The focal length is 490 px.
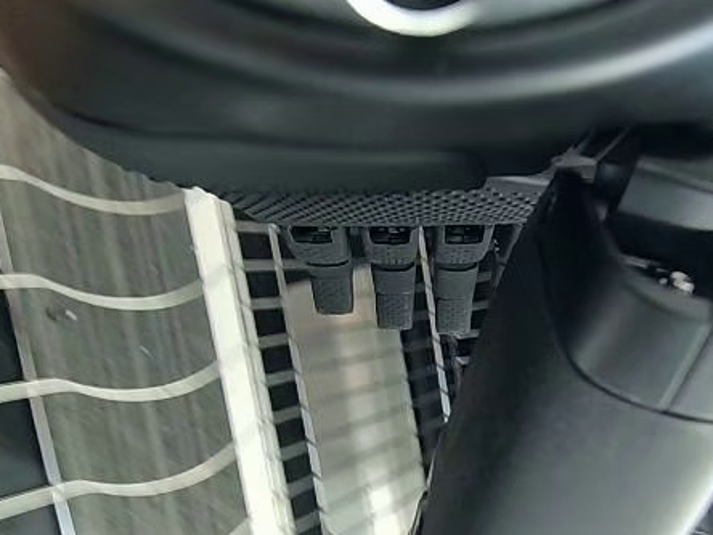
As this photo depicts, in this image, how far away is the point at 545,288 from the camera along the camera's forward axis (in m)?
0.061

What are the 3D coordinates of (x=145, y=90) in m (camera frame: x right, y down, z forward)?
(-0.023, -0.019, 0.060)

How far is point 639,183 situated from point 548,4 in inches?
0.92

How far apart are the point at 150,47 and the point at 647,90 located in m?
0.052

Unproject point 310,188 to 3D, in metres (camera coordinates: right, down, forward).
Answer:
(-0.007, -0.012, 0.078)

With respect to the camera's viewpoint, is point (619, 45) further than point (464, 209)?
No

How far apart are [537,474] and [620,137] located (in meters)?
0.047

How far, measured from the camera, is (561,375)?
0.059 m

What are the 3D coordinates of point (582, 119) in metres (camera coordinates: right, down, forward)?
(0.026, -0.017, 0.055)

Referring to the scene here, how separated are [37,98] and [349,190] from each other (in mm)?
38

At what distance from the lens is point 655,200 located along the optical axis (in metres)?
0.056

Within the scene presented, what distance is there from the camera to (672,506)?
2.35 inches

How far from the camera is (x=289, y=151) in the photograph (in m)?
0.067

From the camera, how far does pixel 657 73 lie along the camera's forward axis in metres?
0.048

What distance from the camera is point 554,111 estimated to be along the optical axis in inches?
2.13

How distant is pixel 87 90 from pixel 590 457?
0.248 ft

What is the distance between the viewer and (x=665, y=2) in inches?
1.74

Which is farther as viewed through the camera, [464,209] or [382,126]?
[464,209]

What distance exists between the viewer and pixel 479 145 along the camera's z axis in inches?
2.40

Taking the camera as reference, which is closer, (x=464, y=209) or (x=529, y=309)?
(x=529, y=309)
